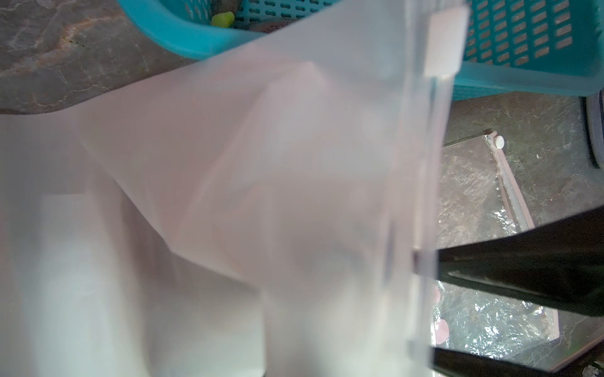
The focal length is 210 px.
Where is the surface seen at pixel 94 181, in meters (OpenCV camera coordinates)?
(-0.156, -0.004, 0.160)

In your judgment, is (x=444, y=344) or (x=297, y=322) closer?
(x=297, y=322)

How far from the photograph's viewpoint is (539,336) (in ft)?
0.958

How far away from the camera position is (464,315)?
0.258 meters

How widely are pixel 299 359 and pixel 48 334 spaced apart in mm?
199

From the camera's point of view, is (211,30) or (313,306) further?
(313,306)

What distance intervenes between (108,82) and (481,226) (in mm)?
417

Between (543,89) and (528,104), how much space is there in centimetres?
22.9

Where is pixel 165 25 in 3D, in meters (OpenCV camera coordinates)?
(-0.054, -0.062, 0.086)

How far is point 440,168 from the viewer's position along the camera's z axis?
0.832 ft

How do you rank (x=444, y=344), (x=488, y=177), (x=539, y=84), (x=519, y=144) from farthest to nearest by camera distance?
(x=519, y=144) > (x=488, y=177) > (x=444, y=344) > (x=539, y=84)

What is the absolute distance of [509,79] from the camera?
5.42 inches

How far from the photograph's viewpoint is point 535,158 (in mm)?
307

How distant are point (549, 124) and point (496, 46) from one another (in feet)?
0.625

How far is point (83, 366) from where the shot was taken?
0.499 feet

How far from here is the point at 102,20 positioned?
16.8cm

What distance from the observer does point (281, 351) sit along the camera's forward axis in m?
0.065
